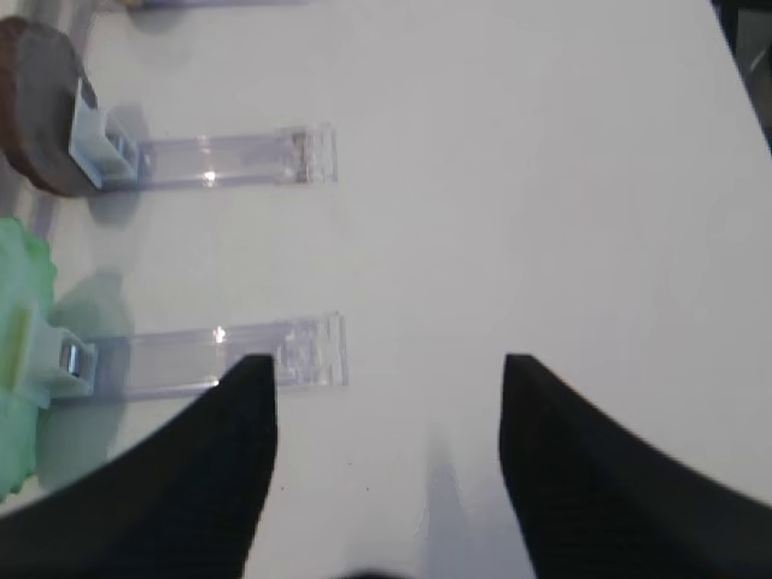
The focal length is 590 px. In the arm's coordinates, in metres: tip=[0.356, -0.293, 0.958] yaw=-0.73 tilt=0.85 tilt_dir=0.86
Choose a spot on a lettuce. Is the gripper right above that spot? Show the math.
Lettuce: pixel (18, 350)
Going straight down, the gripper lands at: (392, 492)
Gap right in the picture ≈ -0.168 m
Gap up in the picture ≈ 0.054 m
Picture right, in the arm's axes = (cos(yaw), sin(yaw)) = (cos(-0.73), sin(-0.73)) = (0.745, -0.667)
Picture up, in the arm's axes = (-sin(yaw), cos(yaw)) = (0.667, 0.745)
Move = gap right * picture right + gap up * picture up = -0.168 * (0.745, -0.667) + 0.054 * (0.667, 0.745) = (-0.089, 0.152) m
Target = tip + move = (0.356, -0.293) + (-0.089, 0.152) = (0.267, -0.141) m
Distance to move = sqrt((-0.089)^2 + 0.152^2) = 0.176 m
Lined up (within 0.02 m)? 0.176 >= 0.02, so no
